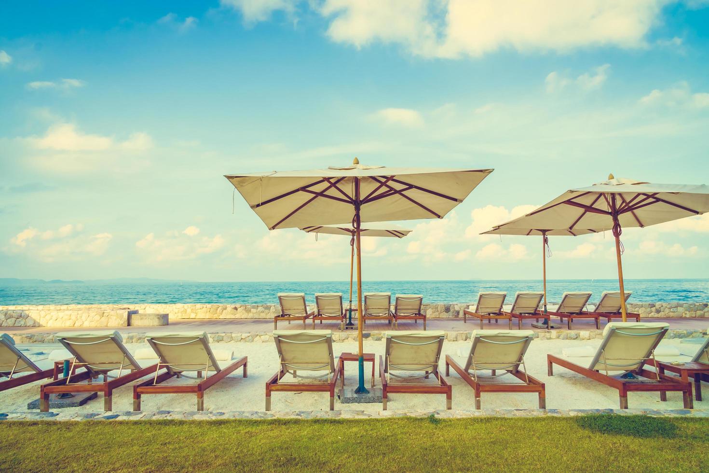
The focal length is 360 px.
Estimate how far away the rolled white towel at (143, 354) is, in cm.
477.3
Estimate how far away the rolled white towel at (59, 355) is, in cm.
455.9
